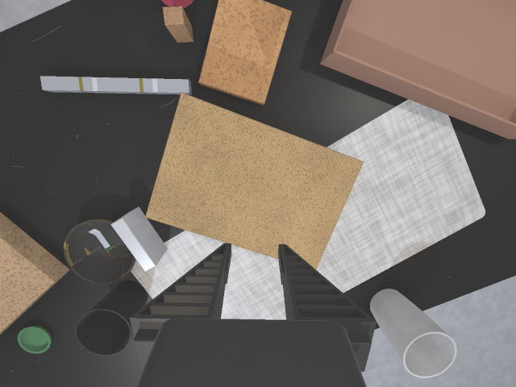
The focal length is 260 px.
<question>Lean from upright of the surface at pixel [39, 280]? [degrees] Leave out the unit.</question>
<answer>90</answer>
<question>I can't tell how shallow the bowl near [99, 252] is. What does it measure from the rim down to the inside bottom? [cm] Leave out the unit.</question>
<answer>3.2</answer>
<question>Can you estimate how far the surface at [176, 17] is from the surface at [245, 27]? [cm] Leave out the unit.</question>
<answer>8.5</answer>
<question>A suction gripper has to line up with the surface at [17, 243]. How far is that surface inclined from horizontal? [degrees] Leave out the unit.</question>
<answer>90</answer>
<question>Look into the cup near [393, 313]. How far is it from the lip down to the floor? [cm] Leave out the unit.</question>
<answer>10.3</answer>
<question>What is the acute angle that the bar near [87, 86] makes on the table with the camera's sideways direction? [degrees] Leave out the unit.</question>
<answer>1</answer>
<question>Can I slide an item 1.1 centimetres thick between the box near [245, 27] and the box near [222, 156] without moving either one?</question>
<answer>yes</answer>
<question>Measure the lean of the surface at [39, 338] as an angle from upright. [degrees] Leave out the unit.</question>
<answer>90</answer>
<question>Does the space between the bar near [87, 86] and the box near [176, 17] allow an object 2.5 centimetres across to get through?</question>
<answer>yes</answer>
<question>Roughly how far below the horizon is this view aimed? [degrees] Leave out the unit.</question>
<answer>77</answer>
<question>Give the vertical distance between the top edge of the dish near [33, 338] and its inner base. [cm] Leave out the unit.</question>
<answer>0.7</answer>
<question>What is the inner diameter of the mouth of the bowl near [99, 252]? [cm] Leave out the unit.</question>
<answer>9.1</answer>
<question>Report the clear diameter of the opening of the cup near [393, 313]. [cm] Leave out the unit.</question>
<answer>6.7</answer>
